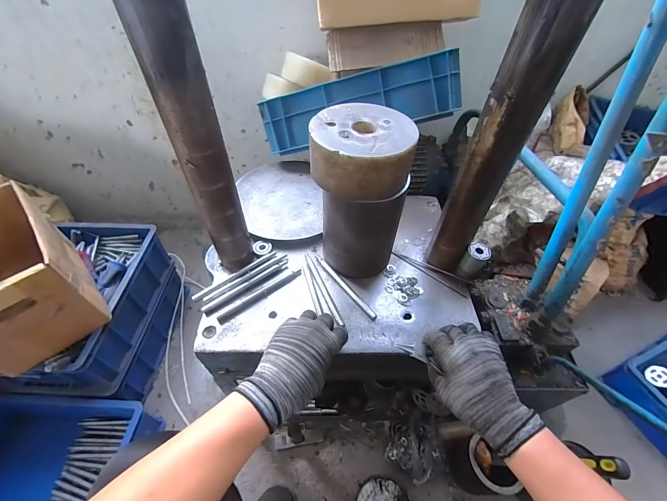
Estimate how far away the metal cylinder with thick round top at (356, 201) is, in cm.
50.2
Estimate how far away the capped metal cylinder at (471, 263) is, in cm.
53.6
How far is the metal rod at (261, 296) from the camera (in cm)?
52.0
